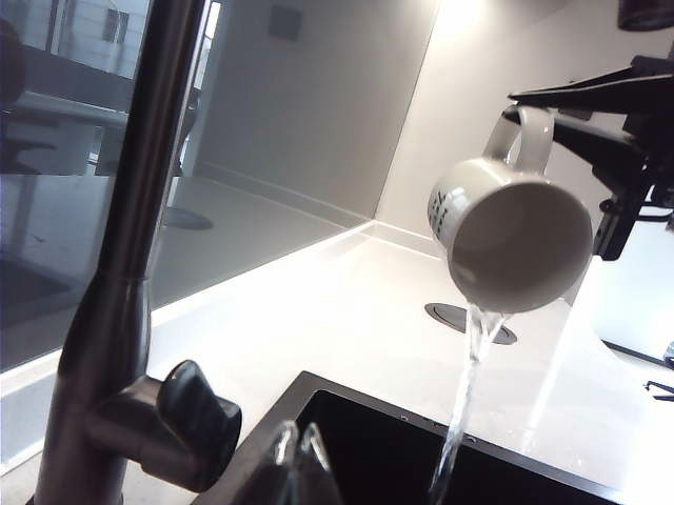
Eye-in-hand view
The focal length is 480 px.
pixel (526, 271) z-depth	32.2 cm
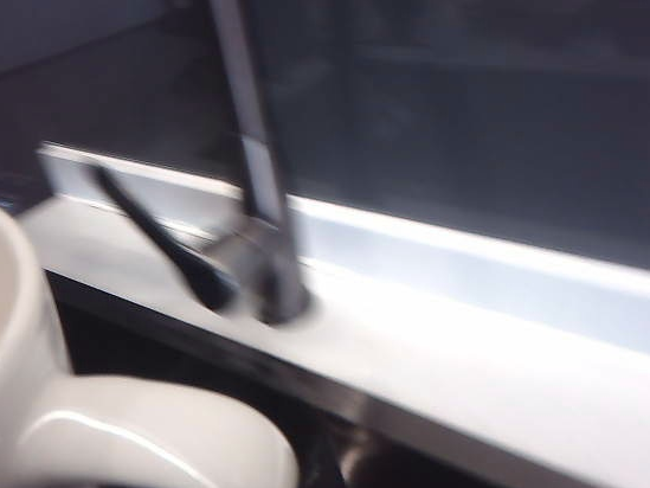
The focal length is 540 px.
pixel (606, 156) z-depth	32.6 cm
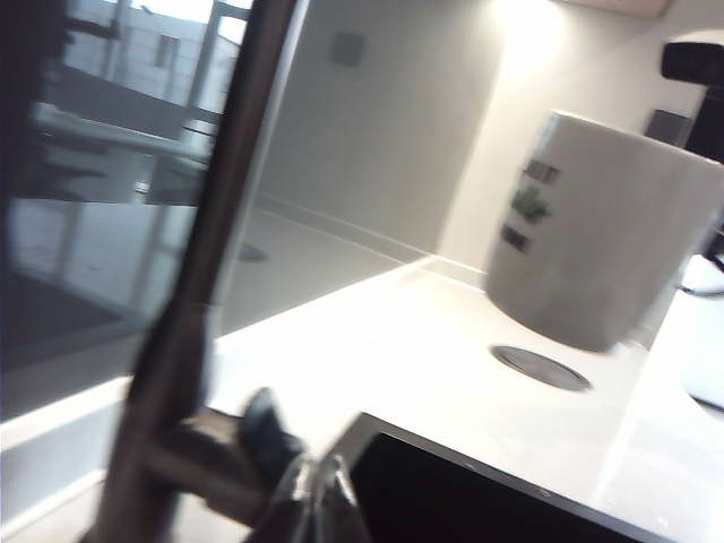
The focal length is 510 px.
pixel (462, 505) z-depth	44.1 cm
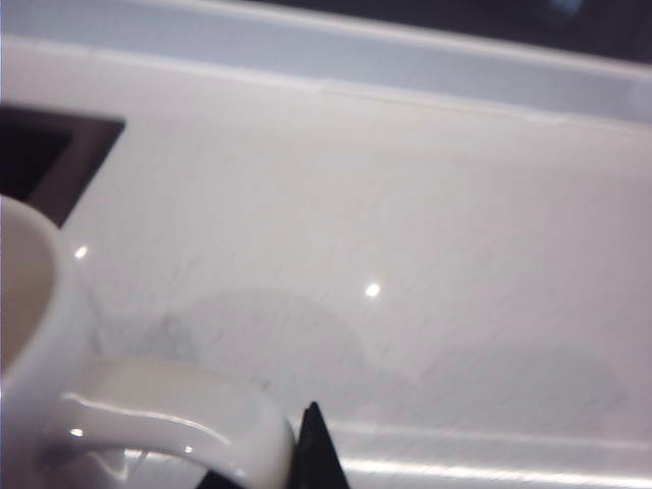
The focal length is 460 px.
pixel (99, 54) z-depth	39.9 cm
